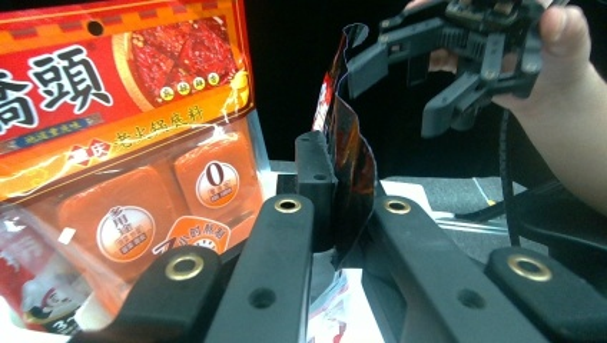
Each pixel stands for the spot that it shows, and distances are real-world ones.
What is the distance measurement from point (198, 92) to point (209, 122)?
0.022m

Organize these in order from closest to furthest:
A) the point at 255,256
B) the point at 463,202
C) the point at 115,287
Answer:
the point at 255,256 → the point at 115,287 → the point at 463,202

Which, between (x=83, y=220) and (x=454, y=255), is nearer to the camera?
(x=454, y=255)

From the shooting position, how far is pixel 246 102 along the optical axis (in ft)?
0.785

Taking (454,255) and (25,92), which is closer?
(454,255)

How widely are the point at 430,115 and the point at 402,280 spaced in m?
0.138

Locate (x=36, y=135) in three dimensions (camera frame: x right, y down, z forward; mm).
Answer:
(-138, -19, 160)

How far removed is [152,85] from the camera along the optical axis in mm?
192

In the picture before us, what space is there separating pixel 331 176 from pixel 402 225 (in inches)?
1.09

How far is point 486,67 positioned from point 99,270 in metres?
0.267

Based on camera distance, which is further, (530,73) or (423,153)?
(423,153)

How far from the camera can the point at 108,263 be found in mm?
187

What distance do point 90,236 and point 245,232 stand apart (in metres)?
0.113

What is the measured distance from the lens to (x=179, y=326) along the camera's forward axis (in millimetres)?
48

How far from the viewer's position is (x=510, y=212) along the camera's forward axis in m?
0.381

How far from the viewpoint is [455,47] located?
0.232 m

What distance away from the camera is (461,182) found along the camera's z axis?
1.571 meters

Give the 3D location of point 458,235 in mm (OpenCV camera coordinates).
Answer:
(654, 268, 1286)

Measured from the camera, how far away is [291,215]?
75 millimetres

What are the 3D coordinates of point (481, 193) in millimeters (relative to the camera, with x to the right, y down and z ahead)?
(879, 111, 1507)

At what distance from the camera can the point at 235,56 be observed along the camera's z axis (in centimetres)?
22.6

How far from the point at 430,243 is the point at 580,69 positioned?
276 millimetres

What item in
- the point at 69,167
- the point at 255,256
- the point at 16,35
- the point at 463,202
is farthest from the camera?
the point at 463,202
